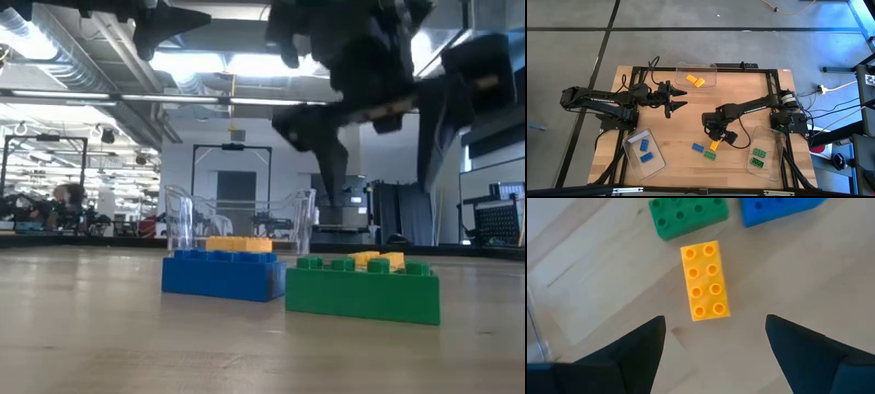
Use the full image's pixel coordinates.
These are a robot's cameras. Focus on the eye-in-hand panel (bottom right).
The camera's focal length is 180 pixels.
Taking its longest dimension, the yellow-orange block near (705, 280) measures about 6.2 cm.
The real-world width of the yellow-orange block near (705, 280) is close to 3.2 cm.
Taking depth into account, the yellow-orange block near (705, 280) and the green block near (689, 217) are 5.6 cm apart.
